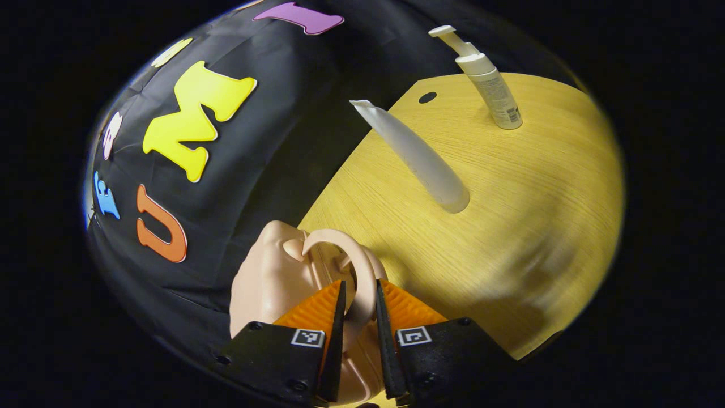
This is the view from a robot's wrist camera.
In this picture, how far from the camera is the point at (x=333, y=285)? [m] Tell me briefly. Estimated at 0.124 metres.
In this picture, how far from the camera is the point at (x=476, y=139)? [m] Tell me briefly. Estimated at 0.209 metres.
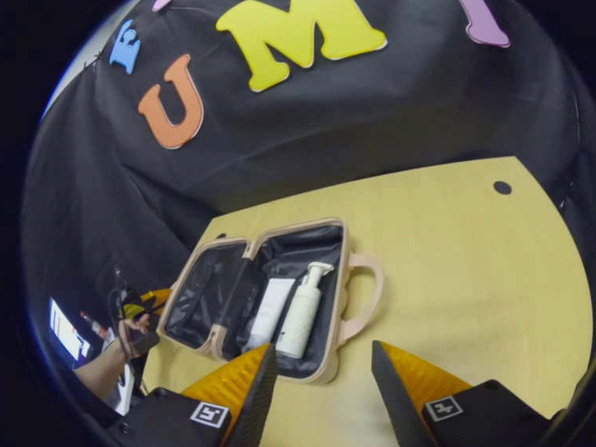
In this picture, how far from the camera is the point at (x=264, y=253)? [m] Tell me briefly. Estimated at 0.577 metres.
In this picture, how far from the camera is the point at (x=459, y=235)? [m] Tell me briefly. Estimated at 0.459 metres.
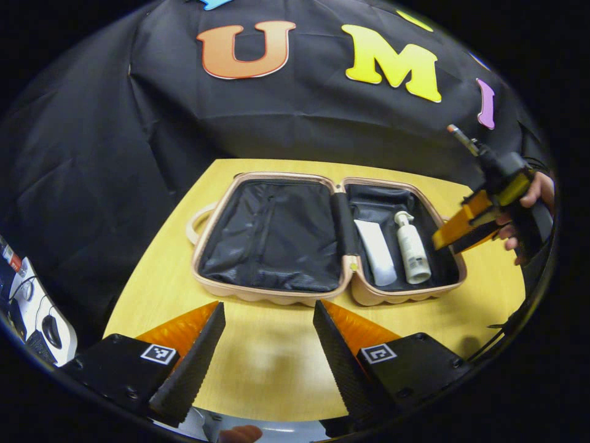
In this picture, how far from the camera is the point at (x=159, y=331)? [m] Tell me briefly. Estimated at 0.074 metres.
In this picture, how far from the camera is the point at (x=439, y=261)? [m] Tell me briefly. Estimated at 0.300 metres.
